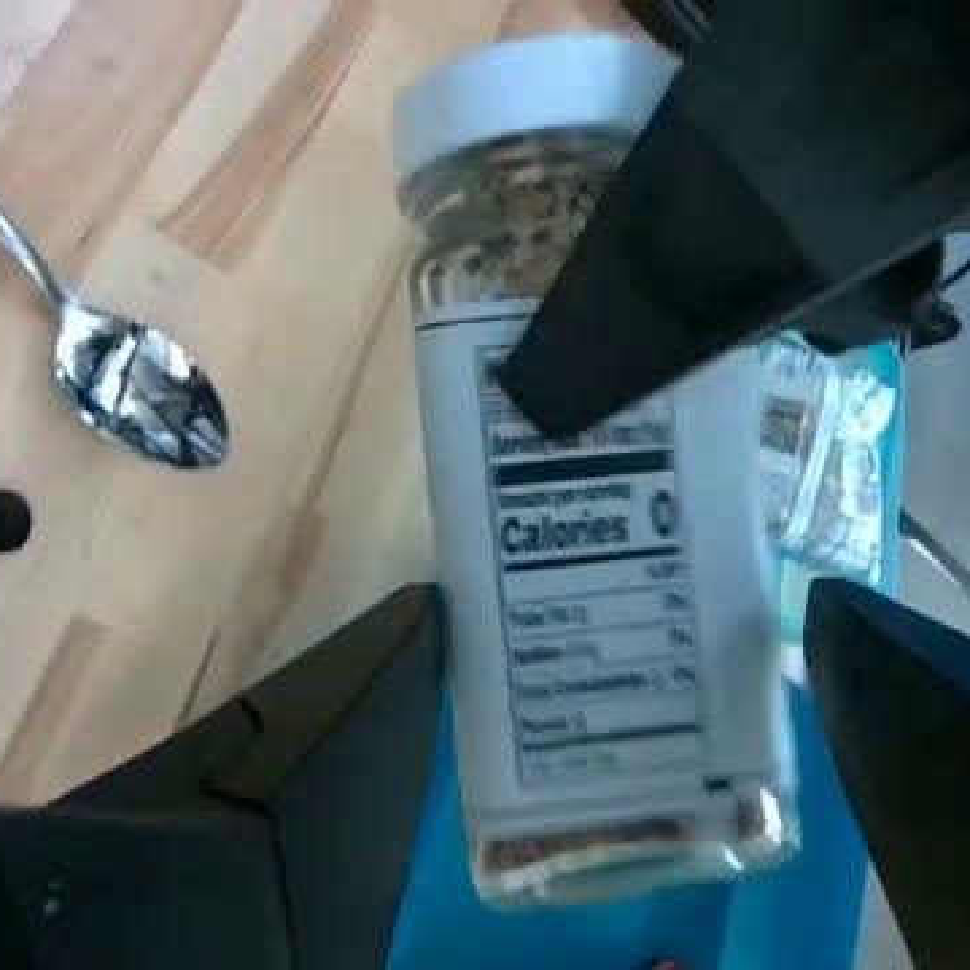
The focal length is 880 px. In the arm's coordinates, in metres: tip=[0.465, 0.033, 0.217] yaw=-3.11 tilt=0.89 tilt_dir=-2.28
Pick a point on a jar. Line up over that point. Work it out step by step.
Jar: at (580, 607)
Where the gripper would land: (646, 630)
Gap right in the image ~ -0.009 m
Gap up in the image ~ 0.002 m
Image right, in the arm's axes = (cos(yaw), sin(yaw)) = (cos(-3.11), sin(-3.11)) = (-1.000, -0.032)
Image up, in the arm's axes = (-sin(yaw), cos(yaw)) = (0.032, -1.000)
Move = gap right * image right + gap up * image up = -0.009 * (-1.000, -0.032) + 0.002 * (0.032, -1.000) = (0.009, -0.002) m
Goal = tip + move = (0.465, 0.033) + (0.009, -0.002) = (0.474, 0.031) m
Distance to move = sqrt(0.009**2 + (-0.002)**2) = 0.009 m
Lined up before moving (within 0.02 m)? 0.009 < 0.02, so yes
